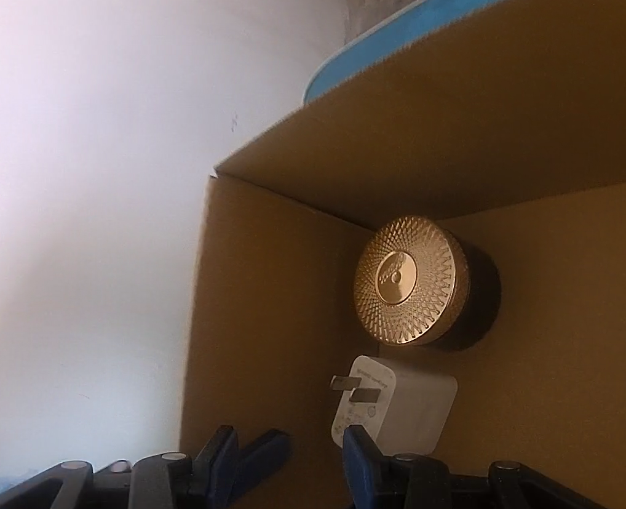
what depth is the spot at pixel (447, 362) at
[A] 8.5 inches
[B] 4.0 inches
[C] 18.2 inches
[A] 8.5 inches
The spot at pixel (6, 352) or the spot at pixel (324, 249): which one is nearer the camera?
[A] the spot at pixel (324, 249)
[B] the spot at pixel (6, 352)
[A] the spot at pixel (324, 249)
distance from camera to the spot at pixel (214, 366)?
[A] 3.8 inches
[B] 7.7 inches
[B] 7.7 inches
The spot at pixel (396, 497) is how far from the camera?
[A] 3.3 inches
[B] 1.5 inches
[A] 3.3 inches
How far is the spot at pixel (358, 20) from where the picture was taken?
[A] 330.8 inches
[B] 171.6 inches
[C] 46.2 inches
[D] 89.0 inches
[C] 46.2 inches
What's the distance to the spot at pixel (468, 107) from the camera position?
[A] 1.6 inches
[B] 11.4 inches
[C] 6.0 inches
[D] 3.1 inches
[C] 6.0 inches
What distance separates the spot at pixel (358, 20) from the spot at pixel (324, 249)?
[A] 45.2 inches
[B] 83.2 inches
[A] 45.2 inches
